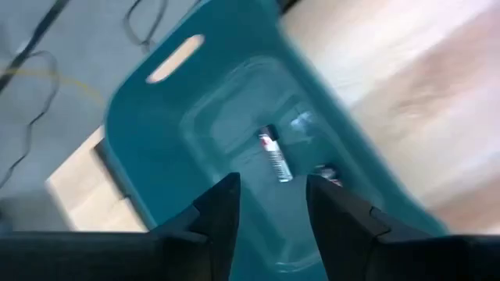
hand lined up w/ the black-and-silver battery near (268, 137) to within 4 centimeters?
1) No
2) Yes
2) Yes
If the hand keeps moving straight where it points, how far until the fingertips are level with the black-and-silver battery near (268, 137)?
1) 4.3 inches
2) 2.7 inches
1) 4.3 inches
